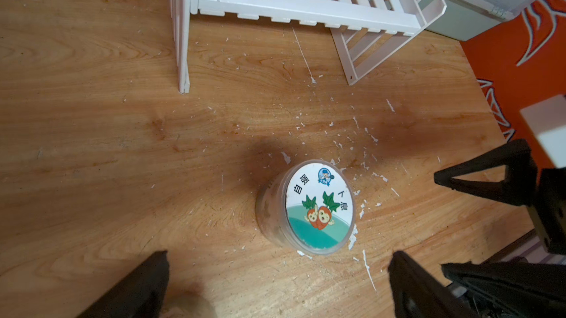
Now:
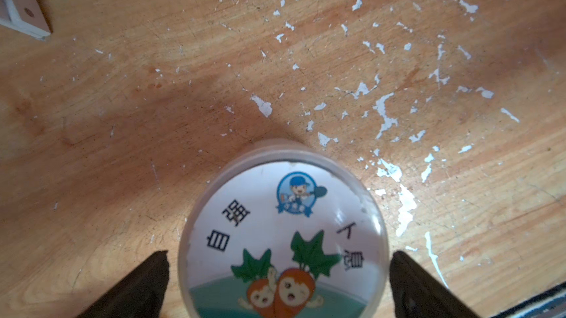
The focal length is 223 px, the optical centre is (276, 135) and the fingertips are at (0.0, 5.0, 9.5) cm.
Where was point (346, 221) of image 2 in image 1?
[340, 190]
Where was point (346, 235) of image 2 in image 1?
[341, 195]
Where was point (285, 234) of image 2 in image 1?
[320, 191]
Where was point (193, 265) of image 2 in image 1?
[288, 197]
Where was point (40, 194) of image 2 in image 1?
[145, 176]
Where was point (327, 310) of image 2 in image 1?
[335, 226]
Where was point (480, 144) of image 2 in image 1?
[384, 203]
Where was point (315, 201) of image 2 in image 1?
[330, 180]
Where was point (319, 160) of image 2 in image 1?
[331, 167]
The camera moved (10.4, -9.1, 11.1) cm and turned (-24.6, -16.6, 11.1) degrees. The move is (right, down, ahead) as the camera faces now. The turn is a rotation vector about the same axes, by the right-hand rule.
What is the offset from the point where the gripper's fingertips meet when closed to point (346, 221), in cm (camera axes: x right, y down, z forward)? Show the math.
Match in image 1: (340, 190)
Lens distortion: small
With the camera's turn undone = (340, 190) rotated by (24.6, 16.6, -11.1) degrees = (420, 71)
Parallax in y = 71 − 221 = -150 px
Pixels from centre = 71 − 135 = -64 px
Depth = (focal length × move down − pixels from centre × move ahead) / parallax = (223 × (-9.1) − (-64) × 11.1) / (-150) = (-2029.3 − (-710.4)) / (-150) = -1318.9 / (-150) = 8.8 cm
Right of the camera ≈ 2.8 cm
Down from the camera ≈ 3.2 cm
From the fingertips = (right, down, depth) − fingertips = (2.8, 3.2, 8.8) − (0.0, 5.0, 9.5) = (2.8, -1.8, -0.7) cm
Between the fingers? no
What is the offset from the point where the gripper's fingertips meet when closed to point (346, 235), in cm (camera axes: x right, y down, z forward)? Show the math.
Match in image 1: (341, 195)
Lens distortion: small
With the camera's turn undone = (341, 195) rotated by (24.6, 16.6, -11.1) degrees = (422, 76)
Parallax in y = 76 − 235 = -159 px
Pixels from centre = 76 − 135 = -59 px
Depth = (focal length × move down − pixels from centre × move ahead) / parallax = (223 × (-9.1) − (-59) × 11.1) / (-159) = (-2029.3 − (-654.9)) / (-159) = -1374.4 / (-159) = 8.6 cm
Right of the camera ≈ 2.7 cm
Down from the camera ≈ 3.6 cm
From the fingertips = (right, down, depth) − fingertips = (2.7, 3.6, 8.6) − (0.0, 5.0, 9.5) = (2.7, -1.4, -0.9) cm
Between the fingers? maybe
